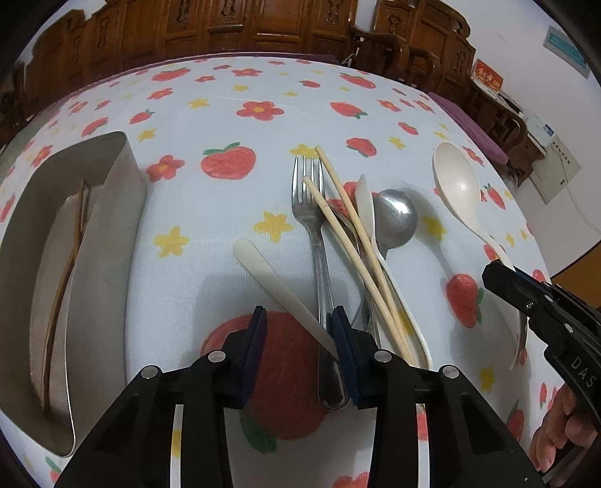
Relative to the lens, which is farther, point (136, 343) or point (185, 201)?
point (185, 201)

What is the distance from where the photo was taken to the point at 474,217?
0.13 meters

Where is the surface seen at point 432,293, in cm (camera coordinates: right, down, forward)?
(10.2, 2.9, 15.7)

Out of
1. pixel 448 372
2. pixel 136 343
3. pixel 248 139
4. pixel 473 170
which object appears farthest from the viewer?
pixel 248 139

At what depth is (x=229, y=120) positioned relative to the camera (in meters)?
0.22

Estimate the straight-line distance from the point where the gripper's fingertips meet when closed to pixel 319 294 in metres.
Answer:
0.02

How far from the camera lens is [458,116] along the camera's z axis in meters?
0.72

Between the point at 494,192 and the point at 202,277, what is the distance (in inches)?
16.47

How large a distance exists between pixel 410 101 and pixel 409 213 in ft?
1.32

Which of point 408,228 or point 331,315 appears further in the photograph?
point 408,228

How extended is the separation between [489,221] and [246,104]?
13.68 inches

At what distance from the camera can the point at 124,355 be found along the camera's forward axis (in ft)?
0.32

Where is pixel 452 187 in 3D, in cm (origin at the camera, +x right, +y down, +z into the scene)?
(10.4, -4.6, 12.9)

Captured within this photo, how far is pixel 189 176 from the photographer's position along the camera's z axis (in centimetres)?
17.1

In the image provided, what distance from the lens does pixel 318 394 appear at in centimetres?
11.3

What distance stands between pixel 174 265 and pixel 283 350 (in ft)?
0.28

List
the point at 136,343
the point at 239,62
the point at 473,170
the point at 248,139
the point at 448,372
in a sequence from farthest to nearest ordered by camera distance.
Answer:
the point at 239,62 → the point at 248,139 → the point at 473,170 → the point at 136,343 → the point at 448,372

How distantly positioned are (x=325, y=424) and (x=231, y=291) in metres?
0.10

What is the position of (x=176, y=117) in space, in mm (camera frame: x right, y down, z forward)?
(-149, -167, 214)

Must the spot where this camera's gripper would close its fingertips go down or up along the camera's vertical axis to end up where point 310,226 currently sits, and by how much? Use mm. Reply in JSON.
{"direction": "up", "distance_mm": 55}

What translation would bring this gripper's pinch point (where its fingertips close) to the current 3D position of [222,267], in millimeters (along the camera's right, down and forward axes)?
(-48, -27, 9)

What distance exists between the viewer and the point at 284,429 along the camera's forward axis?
0.10 metres

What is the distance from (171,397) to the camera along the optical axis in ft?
0.20

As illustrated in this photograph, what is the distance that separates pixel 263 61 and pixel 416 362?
1.846 ft

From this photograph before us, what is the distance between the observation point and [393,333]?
12.6 cm

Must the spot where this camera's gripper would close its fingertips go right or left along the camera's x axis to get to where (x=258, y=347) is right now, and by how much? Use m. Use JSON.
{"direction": "left", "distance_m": 0.018}

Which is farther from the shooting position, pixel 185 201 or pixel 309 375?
pixel 185 201
